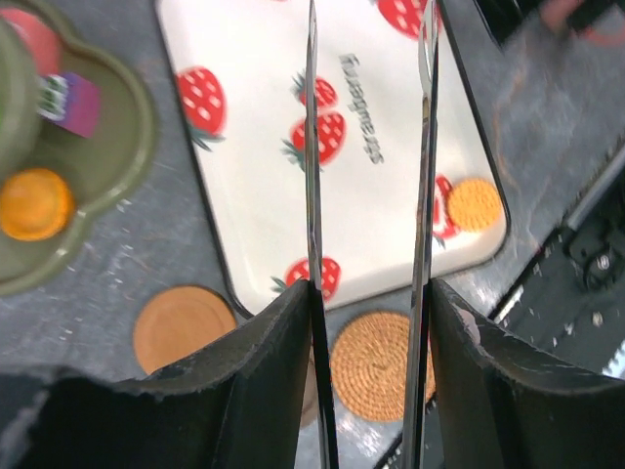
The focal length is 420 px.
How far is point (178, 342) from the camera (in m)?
0.372
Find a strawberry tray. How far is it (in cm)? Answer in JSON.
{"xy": [237, 39], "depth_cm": 40.1}
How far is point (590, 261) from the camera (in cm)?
40.2
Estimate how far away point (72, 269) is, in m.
0.376
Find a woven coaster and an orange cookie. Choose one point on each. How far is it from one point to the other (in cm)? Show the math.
Woven coaster: at (369, 354), depth ≈ 38.2 cm
Orange cookie: at (473, 205), depth ≈ 38.7 cm
Gap across the image ≈ 16.5 cm
Depth gap = 38.7 − 38.2 = 0.5 cm
Distance = √(gap across the image² + depth gap²) = √(16.5² + 0.5²) = 16.5 cm
